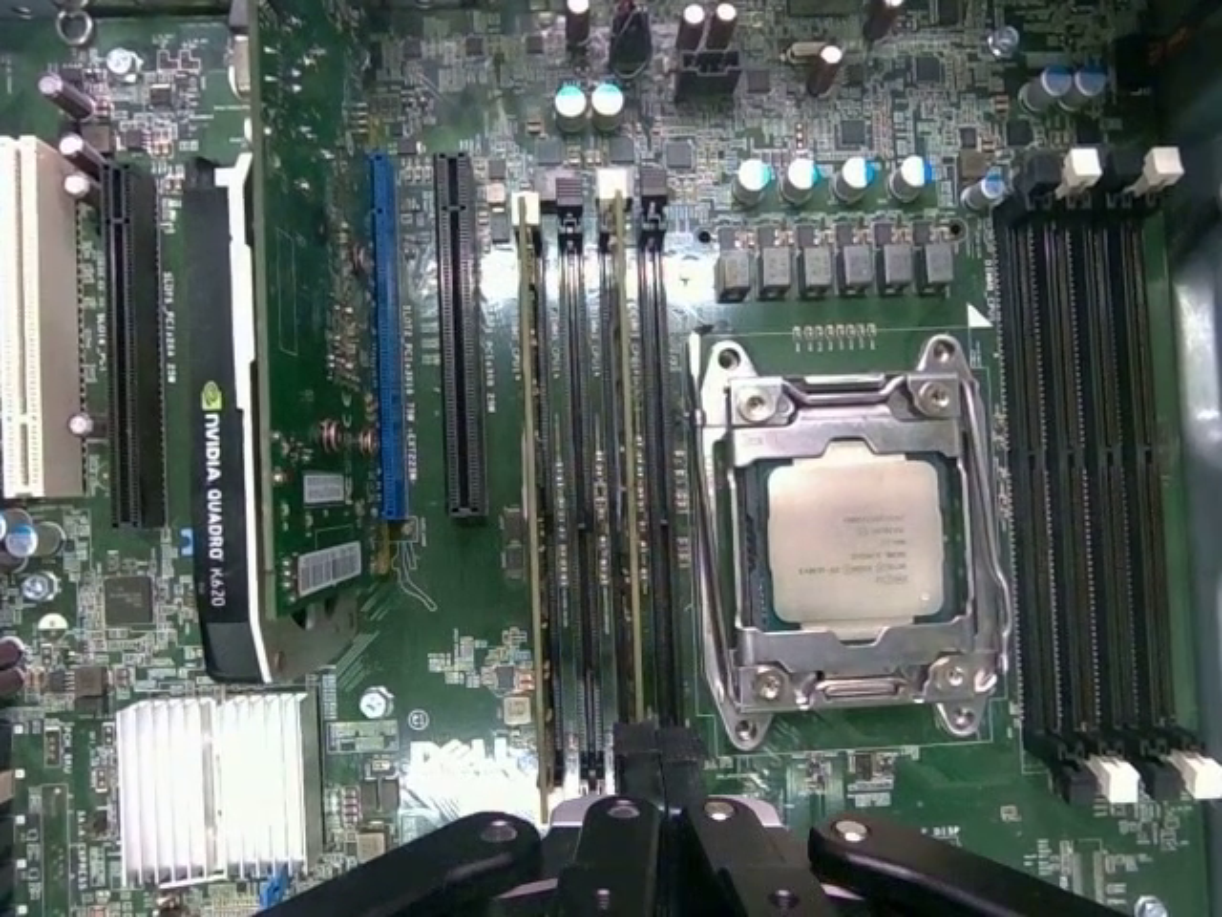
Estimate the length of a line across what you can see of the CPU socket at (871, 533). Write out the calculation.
Real size ~ 7.6 cm
Edge pixels: (696, 542), (996, 527)
Size in pixels = sqrt((996 - 696)**2 + (542 - 527)**2) = 300 px
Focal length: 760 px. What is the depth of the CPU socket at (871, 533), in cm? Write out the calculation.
Distance = focal length * real size / size in pixels = 760 * 7.6 / 300 = 19.3 cm
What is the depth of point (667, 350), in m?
0.19
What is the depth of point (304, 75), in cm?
14.1
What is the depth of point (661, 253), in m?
0.19
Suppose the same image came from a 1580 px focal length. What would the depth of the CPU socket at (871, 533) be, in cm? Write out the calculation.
Distance = focal length * real size / size in pixels = 1580 * 7.6 / 300 = 40.0 cm
